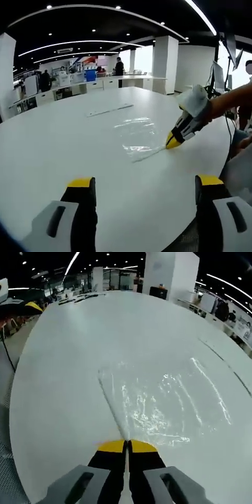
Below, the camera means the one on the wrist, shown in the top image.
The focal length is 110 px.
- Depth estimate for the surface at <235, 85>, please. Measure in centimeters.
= 94.4
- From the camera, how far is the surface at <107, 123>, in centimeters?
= 48.1
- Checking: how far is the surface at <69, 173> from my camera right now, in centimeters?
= 24.5
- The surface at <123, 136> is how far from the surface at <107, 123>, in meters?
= 0.123
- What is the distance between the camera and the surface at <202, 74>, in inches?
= 140.2
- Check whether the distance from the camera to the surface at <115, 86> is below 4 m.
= yes
